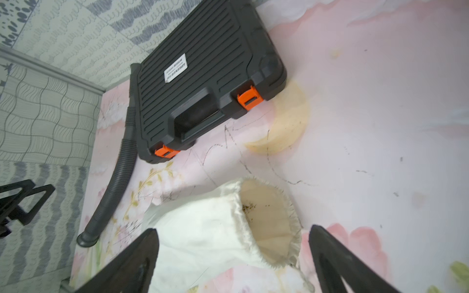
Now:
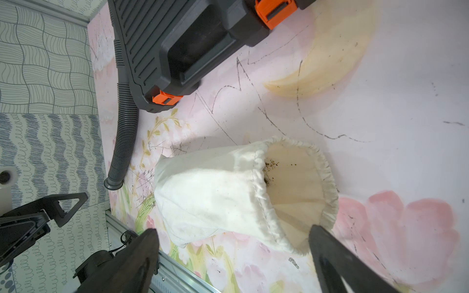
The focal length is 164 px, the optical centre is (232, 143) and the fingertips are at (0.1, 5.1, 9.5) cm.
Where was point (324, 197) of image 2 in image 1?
[290, 230]
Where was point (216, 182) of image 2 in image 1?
[206, 209]
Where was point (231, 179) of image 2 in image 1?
[218, 203]
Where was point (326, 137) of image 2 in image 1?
[289, 183]
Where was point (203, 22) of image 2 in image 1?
[203, 102]
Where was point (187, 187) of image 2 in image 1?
[179, 220]
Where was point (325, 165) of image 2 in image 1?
[289, 204]
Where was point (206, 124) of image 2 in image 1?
[196, 174]
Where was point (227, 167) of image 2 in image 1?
[215, 195]
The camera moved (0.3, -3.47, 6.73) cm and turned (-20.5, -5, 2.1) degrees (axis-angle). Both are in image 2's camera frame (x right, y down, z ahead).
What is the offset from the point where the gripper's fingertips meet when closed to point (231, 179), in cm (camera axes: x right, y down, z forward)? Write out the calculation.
In image 1: (218, 203)
Lens distortion: small, but non-square pixels can throw off triangulation
Depth by eye ≈ 13.9 cm
Right of the camera ≈ -0.1 cm
Down from the camera ≈ 2.9 cm
Offset = (right, down, depth) − fingertips = (-0.1, 2.9, 13.9) − (0.1, 5.1, 9.5) = (-0.2, -2.2, 4.4) cm
Is that point where the fingertips would close? no
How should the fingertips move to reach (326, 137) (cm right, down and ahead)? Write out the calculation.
In image 1: (289, 183)
Lens distortion: small
With the camera's turn undone = (289, 183) rotated by (20.5, 5, -2.1) degrees = (305, 121)
Parallax in x = 305 − 326 = -21 px
Pixels from centre = 305 − 232 = 73 px
Depth = (focal length × move right − pixels from centre × move ahead) ÷ parallax = (164 × 0.3 − 73 × 6.73) ÷ (-21) = (49.2 − 491.29) ÷ (-21) = -442.09 ÷ (-21) = 21.1 cm
Right of the camera = (x − centre x) × depth ÷ focal length = (326 − 232) × 21.1 ÷ 164 = 12.1 cm
Down from the camera = (y − centre y) × depth ÷ focal length = (137 − 143) × 21.1 ÷ 164 = -0.8 cm
Offset = (right, down, depth) − fingertips = (12.1, -0.8, 21.1) − (0.1, 5.1, 9.5) = (12.0, -5.9, 11.6) cm
Is that point where the fingertips would close? no
